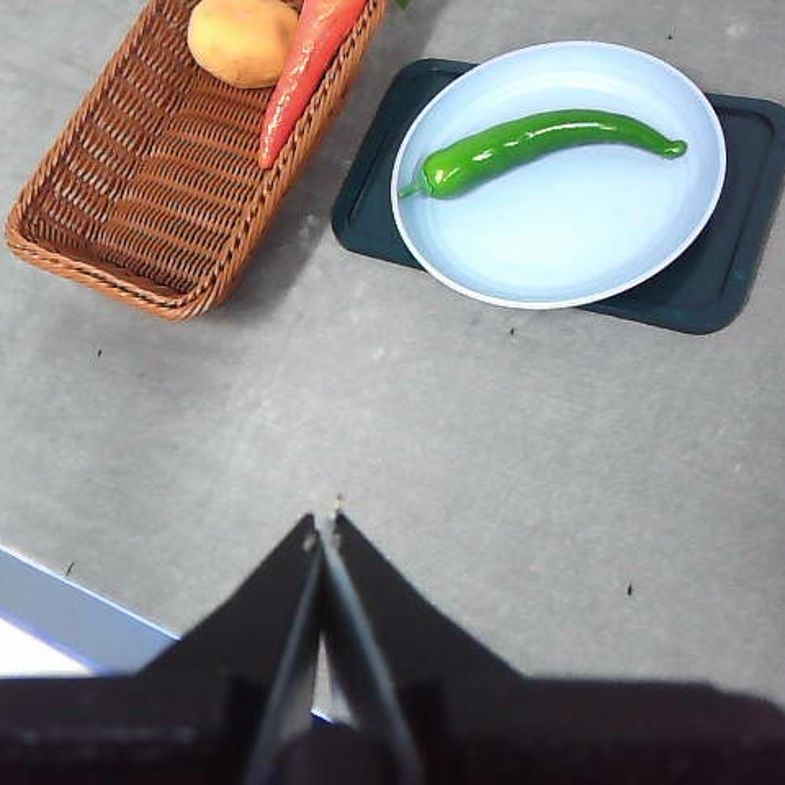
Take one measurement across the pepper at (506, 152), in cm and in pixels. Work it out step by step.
True size ≈ 14.2 cm
Endpoints: (421, 168), (650, 127)
Apparent size = √((650 − 421)² + (168 − 127)²) = 233 px
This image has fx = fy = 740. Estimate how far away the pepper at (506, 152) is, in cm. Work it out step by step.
Depth = focal length × true size / apparent size = 740 × 14.2 / 233 = 45.1 cm
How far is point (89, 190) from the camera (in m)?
0.571
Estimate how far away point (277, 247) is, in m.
0.539
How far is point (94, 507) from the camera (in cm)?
50.8
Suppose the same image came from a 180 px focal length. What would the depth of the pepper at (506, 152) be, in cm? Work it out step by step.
Depth = focal length × true size / apparent size = 180 × 14.2 / 233 = 11.0 cm
